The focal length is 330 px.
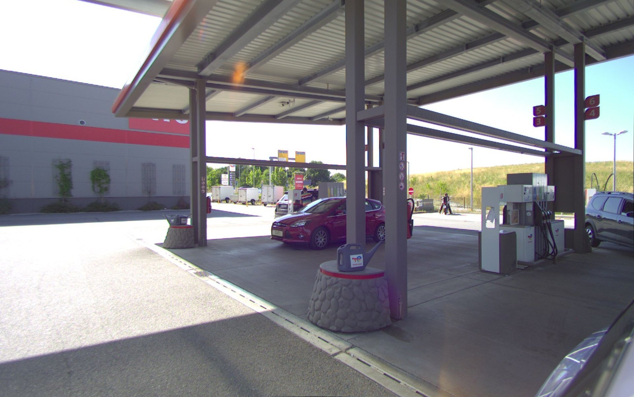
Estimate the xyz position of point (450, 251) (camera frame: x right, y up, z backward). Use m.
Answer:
(3.80, -1.51, -9.07)

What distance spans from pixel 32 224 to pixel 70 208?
7.53 meters

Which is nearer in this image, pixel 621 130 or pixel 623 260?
pixel 623 260

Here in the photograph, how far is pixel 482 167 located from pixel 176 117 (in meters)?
64.0

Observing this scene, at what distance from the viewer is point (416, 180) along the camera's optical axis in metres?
61.9

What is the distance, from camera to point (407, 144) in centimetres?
401

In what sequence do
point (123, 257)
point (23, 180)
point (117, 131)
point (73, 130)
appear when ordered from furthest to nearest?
1. point (117, 131)
2. point (73, 130)
3. point (23, 180)
4. point (123, 257)

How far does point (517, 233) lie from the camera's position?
6828mm

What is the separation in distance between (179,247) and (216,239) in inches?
76.3

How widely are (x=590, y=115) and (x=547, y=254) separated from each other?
4200 mm

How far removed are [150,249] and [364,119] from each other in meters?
7.19

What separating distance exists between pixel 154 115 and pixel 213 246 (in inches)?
299

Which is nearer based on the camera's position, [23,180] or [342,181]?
[342,181]

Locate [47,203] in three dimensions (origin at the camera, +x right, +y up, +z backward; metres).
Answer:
(-18.46, -0.57, -22.80)

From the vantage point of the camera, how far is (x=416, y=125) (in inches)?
210

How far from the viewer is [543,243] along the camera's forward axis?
7365mm

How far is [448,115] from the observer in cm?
465

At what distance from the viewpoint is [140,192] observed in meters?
26.4

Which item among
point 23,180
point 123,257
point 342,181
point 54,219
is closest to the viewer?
point 123,257

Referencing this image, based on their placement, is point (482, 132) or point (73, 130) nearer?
point (482, 132)

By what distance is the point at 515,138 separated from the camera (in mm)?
6247

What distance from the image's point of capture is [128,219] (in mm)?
18943

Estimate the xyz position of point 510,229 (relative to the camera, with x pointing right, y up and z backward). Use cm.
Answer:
(425, -71, -704)
